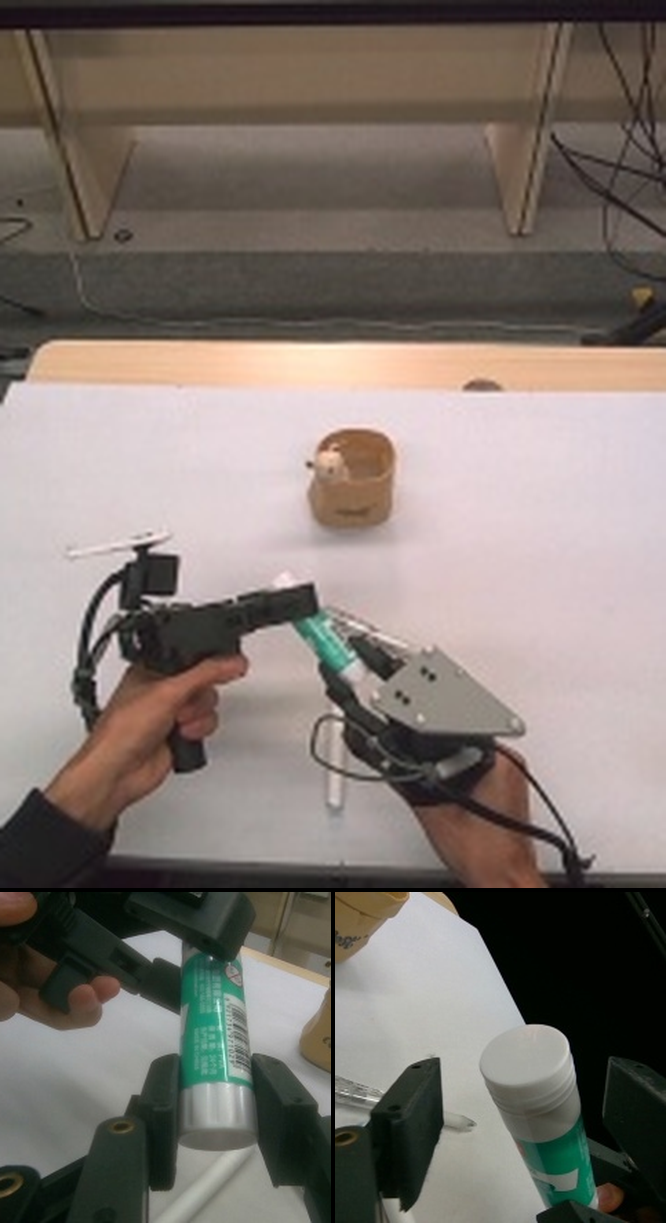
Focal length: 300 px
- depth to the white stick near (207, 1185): 173 mm
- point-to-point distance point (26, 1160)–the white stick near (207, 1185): 113 mm
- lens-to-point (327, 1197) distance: 58 mm
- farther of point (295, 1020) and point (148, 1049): Point (295, 1020)
